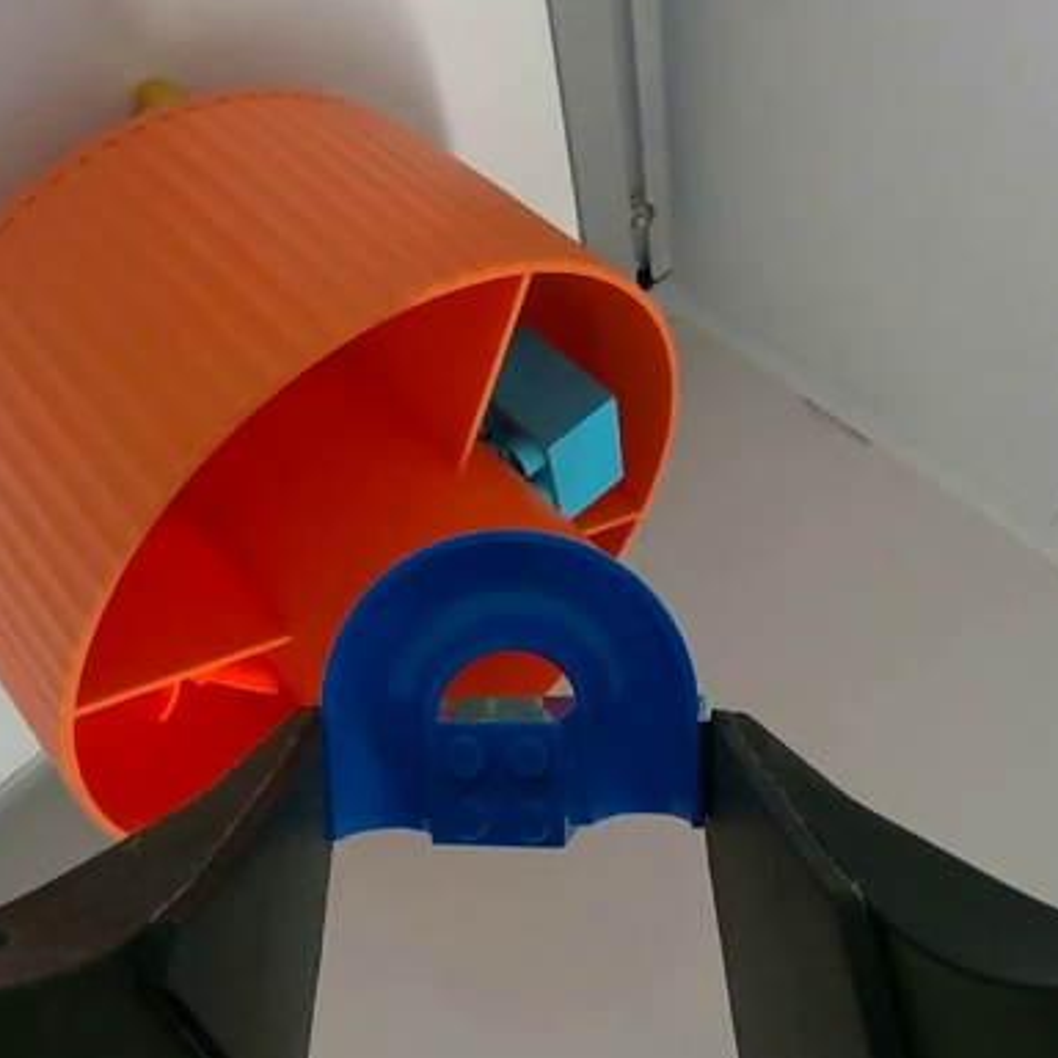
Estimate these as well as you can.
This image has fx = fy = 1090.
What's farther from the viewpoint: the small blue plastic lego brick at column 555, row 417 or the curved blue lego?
the small blue plastic lego brick
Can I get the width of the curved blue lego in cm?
4.5 centimeters
